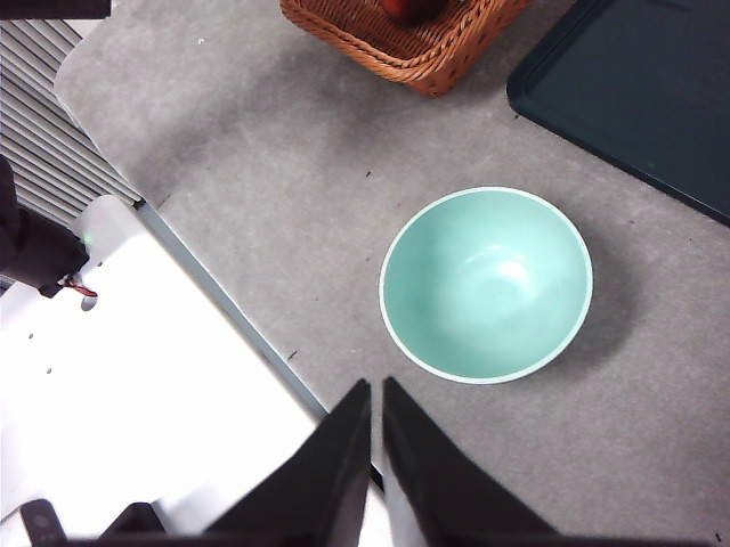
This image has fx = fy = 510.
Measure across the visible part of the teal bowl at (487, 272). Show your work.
Real span ≈ 11.7 cm
Edge pixels: (380, 285), (591, 285)
Span in the image = 591 − 380 = 211 px
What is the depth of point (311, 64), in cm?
49.3
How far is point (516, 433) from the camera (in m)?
0.308
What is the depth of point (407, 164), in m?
0.409
